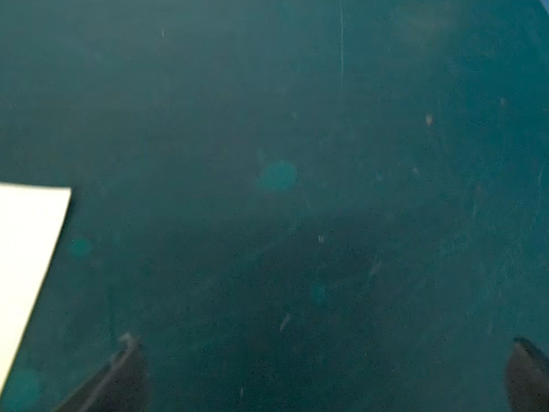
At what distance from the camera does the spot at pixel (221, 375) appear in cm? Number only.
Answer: 15.7
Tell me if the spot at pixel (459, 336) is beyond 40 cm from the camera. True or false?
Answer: false
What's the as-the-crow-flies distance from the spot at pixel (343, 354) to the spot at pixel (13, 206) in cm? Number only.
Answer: 14.8
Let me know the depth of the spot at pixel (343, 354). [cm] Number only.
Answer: 16.4
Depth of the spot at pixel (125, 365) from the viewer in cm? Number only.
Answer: 9.8
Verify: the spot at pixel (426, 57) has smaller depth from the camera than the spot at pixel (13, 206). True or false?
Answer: false
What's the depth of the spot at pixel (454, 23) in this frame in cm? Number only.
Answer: 25.5
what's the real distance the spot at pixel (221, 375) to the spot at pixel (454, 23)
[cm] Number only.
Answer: 26.1
